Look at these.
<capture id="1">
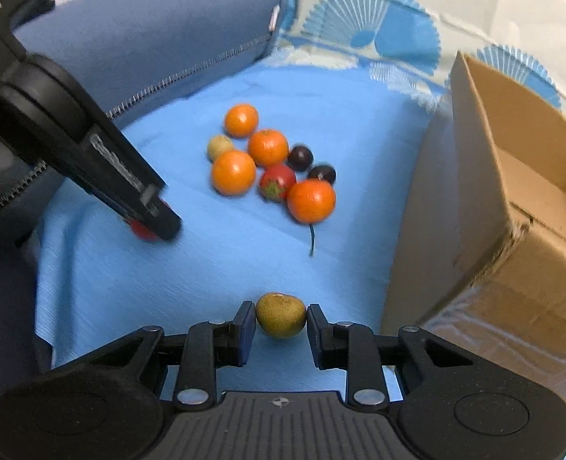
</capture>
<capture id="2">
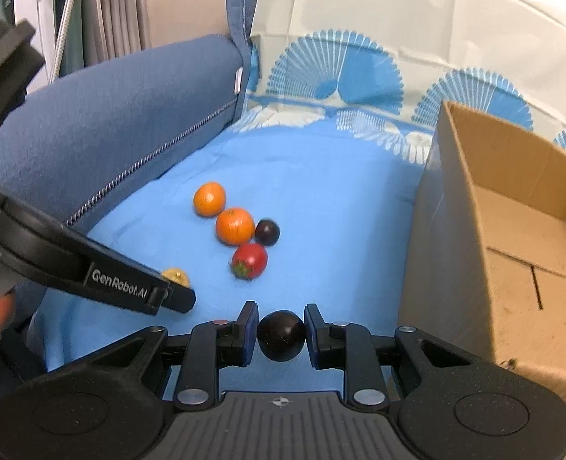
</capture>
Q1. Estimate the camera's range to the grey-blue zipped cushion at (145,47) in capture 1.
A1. 27.1 cm.

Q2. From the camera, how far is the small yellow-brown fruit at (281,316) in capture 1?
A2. 13.7 cm.

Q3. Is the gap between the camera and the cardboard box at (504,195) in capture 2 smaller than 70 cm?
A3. Yep.

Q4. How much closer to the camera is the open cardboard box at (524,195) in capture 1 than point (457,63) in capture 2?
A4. 15.4 cm.

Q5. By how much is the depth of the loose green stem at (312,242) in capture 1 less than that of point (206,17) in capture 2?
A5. 47.3 cm.

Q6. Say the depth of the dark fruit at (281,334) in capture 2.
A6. 12.7 cm.

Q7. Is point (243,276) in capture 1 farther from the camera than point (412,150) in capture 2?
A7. Nope.

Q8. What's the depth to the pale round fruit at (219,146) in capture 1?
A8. 27.6 cm.

